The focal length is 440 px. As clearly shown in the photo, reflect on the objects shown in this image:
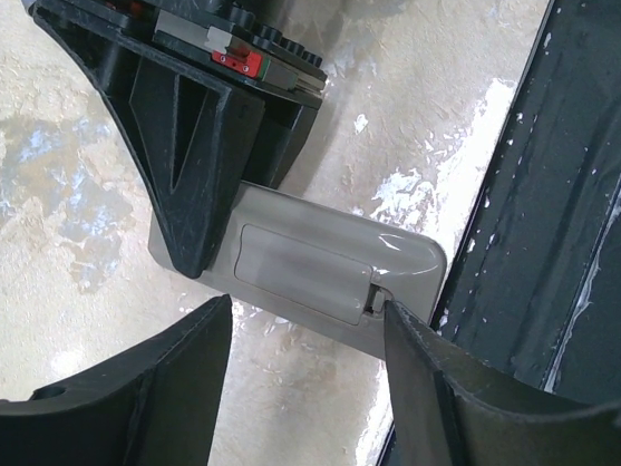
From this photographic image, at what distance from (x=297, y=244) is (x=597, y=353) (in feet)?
0.544

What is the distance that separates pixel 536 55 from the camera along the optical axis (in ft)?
0.725

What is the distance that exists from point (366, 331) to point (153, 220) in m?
0.105

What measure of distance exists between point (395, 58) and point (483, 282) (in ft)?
0.417

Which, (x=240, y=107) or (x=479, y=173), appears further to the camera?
(x=479, y=173)

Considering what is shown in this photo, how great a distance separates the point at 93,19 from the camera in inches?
6.32

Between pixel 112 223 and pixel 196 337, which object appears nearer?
pixel 196 337

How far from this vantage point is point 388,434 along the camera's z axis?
228mm

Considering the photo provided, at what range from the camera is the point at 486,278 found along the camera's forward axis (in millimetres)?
221

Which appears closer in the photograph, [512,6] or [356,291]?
[356,291]

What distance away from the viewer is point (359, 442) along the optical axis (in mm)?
230

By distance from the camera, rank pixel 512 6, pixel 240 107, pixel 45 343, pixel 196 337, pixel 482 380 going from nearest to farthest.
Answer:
pixel 482 380 < pixel 196 337 < pixel 240 107 < pixel 512 6 < pixel 45 343

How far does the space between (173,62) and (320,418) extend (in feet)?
0.608

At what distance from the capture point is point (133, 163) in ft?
0.802

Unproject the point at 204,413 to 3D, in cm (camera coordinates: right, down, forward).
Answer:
(-2.8, 4.7, 11.5)

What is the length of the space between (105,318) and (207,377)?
0.154 m

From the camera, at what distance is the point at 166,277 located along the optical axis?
24.2cm

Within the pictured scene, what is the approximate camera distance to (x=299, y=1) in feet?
0.775

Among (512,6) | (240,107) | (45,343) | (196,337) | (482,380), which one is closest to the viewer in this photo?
(482,380)

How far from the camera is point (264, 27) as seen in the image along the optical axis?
155 millimetres

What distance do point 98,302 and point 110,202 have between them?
5.6 cm

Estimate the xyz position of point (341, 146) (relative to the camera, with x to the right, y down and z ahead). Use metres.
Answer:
(0.017, -0.046, 0.233)

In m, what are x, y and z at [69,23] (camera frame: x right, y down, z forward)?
(-0.094, -0.082, 0.174)
